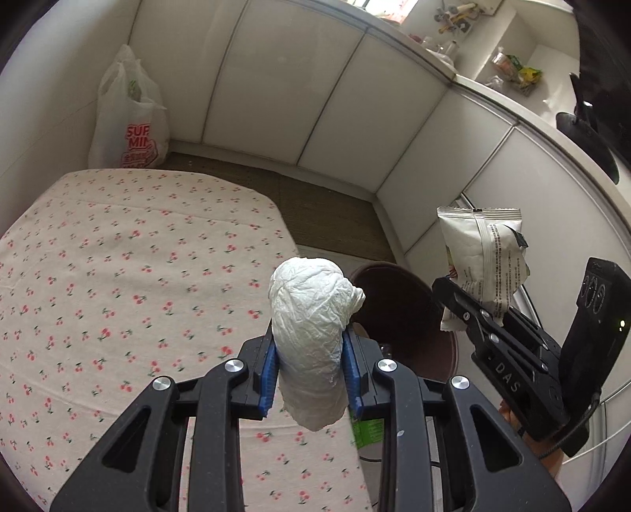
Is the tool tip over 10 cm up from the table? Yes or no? yes
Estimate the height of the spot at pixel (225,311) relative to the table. It's 0.0 cm up.
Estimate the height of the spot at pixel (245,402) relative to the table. Its height is 19.8 cm.
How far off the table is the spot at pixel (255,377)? It's 19.4 cm up.
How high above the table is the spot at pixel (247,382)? Its height is 19.3 cm.
